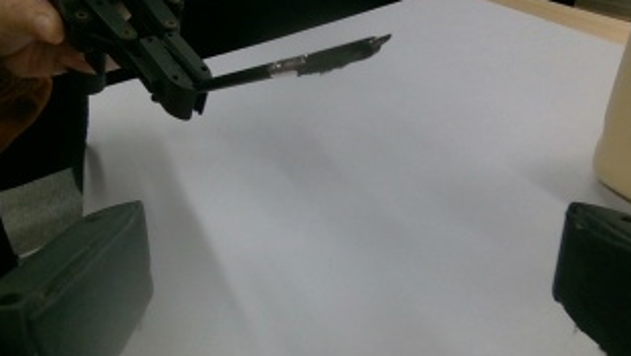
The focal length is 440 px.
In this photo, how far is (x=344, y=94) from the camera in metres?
0.423

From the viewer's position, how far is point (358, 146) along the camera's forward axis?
351 millimetres

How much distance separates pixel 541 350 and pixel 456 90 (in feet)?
0.835

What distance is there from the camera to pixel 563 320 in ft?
0.687

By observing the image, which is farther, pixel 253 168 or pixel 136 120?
pixel 136 120

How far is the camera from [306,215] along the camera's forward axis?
29.7 centimetres

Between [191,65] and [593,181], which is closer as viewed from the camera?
[191,65]

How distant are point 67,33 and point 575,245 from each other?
244 millimetres

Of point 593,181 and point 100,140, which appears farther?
point 100,140

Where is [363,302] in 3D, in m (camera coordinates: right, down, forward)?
(0.026, 0.067, 0.236)

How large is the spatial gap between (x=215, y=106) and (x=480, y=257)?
301mm

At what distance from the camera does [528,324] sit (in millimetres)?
211

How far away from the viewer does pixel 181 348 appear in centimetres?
22.9

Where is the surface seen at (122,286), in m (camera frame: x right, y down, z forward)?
(-0.034, 0.019, 0.077)

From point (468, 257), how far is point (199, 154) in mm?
237

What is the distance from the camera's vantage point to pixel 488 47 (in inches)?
17.92

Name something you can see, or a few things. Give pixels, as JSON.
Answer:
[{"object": "brush", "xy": [298, 61]}]

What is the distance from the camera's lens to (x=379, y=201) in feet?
0.972
